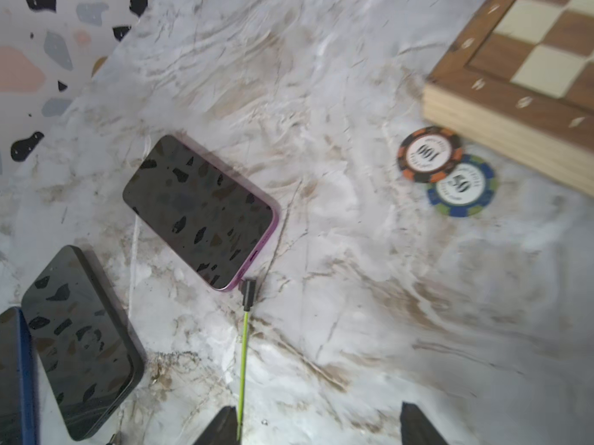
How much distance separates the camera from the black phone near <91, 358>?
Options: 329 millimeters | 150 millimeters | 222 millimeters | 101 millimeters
222 millimeters
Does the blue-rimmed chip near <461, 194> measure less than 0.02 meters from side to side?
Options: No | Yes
No
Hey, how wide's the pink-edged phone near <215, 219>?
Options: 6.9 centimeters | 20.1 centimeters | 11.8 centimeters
6.9 centimeters
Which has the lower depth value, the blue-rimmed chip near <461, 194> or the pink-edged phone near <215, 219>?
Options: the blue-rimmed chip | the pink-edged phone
the blue-rimmed chip
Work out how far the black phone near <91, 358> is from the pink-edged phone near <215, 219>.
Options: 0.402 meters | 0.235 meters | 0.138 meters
0.138 meters
